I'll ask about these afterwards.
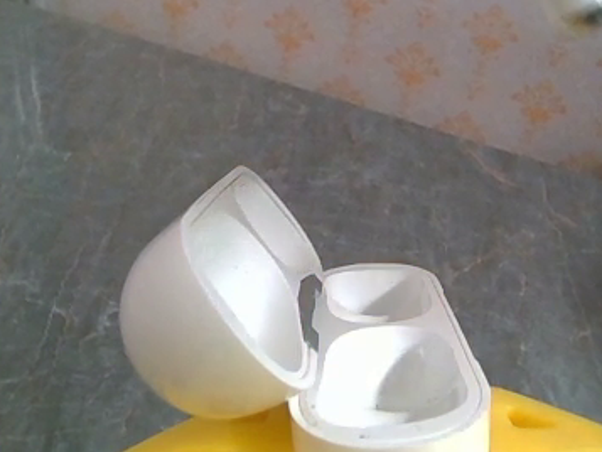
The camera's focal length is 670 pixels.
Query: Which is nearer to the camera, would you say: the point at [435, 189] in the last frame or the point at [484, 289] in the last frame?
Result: From the camera's viewpoint, the closer of the point at [435, 189] in the last frame and the point at [484, 289] in the last frame is the point at [484, 289] in the last frame.
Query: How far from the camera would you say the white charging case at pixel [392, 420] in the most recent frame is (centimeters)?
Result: The photo places the white charging case at pixel [392, 420] in the most recent frame at a depth of 6.8 cm.
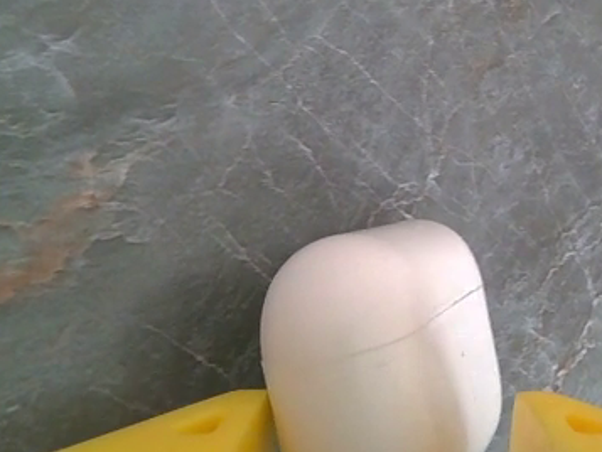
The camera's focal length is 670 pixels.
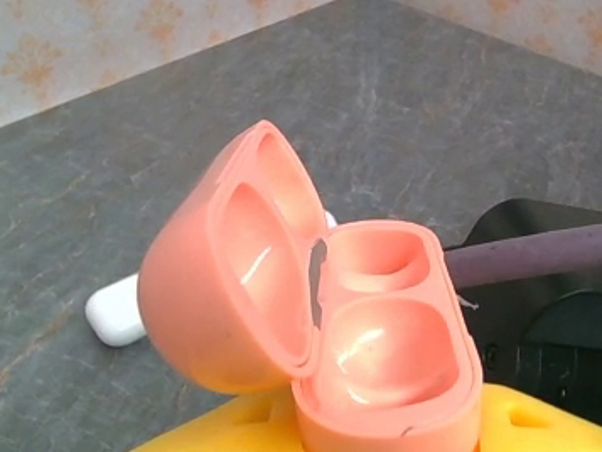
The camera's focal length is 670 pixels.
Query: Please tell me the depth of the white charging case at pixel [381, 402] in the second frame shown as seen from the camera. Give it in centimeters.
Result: Seen from the camera, the white charging case at pixel [381, 402] in the second frame shown lies at a depth of 8.7 cm.
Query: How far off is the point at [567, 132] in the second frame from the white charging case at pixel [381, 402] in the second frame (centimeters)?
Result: Straight-line distance, the white charging case at pixel [381, 402] in the second frame to the point at [567, 132] in the second frame: 12.1 cm.
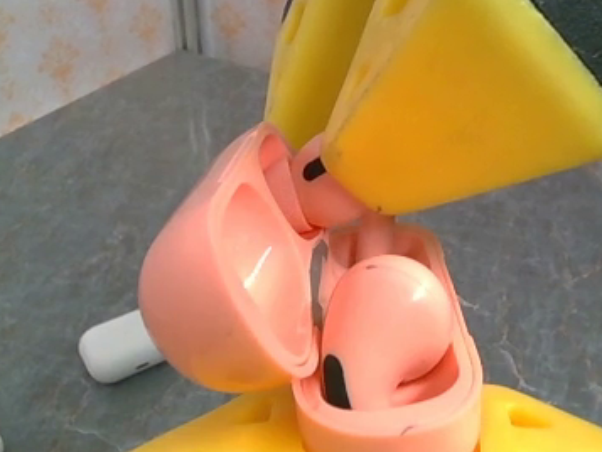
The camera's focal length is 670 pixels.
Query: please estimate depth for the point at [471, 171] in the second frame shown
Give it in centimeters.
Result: Looking through the camera, the point at [471, 171] in the second frame shown is about 15.4 cm away.
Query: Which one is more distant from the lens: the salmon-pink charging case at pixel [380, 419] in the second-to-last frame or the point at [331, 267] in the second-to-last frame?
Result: Of the salmon-pink charging case at pixel [380, 419] in the second-to-last frame and the point at [331, 267] in the second-to-last frame, the more remote from the camera is the point at [331, 267] in the second-to-last frame.
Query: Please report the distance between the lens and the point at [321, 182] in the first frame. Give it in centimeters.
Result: The distance between the lens and the point at [321, 182] in the first frame is 57.1 cm.
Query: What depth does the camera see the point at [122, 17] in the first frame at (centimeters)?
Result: The point at [122, 17] in the first frame sits 79.7 cm from the camera.
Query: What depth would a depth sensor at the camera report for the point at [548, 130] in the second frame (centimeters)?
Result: The distance from the camera to the point at [548, 130] in the second frame comes out to 17.3 cm.
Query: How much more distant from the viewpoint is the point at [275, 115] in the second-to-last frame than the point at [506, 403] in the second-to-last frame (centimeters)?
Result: The range offset of the point at [275, 115] in the second-to-last frame beyond the point at [506, 403] in the second-to-last frame is 56.9 cm.
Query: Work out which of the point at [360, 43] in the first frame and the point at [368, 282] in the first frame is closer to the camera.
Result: For the point at [360, 43] in the first frame versus the point at [368, 282] in the first frame, closer to the camera is the point at [368, 282] in the first frame.
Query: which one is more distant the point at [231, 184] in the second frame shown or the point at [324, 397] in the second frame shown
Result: Given the point at [231, 184] in the second frame shown and the point at [324, 397] in the second frame shown, the farther one from the lens is the point at [231, 184] in the second frame shown.
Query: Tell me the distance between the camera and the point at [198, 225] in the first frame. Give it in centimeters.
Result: From the lens, the point at [198, 225] in the first frame is about 7.3 cm away.
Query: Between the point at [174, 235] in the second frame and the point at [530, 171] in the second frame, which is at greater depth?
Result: Between the point at [174, 235] in the second frame and the point at [530, 171] in the second frame, the one lying at greater depth is the point at [530, 171] in the second frame.
